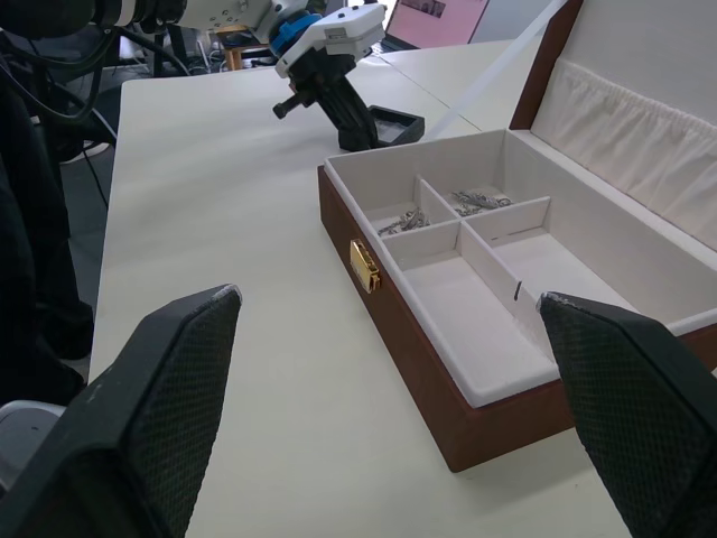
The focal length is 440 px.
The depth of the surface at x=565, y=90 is 33.8 cm.
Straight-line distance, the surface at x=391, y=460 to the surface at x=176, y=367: 16.6 cm.
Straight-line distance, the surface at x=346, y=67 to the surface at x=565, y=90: 18.7 cm.
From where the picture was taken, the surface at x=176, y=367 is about 6.6 cm away.
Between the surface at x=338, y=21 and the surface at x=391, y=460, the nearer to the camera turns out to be the surface at x=391, y=460.
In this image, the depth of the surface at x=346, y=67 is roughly 39.5 cm.
